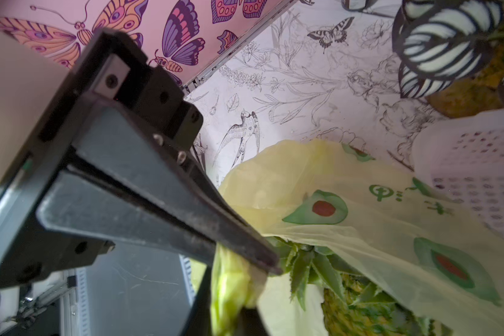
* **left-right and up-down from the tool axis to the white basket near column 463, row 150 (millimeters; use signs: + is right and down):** 318, 24
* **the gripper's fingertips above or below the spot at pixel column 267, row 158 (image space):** below
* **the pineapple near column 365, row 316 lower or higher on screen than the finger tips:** lower
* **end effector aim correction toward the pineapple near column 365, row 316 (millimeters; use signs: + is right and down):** 148, 146
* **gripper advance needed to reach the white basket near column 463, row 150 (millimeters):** 185
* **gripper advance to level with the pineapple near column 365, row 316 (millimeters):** 60
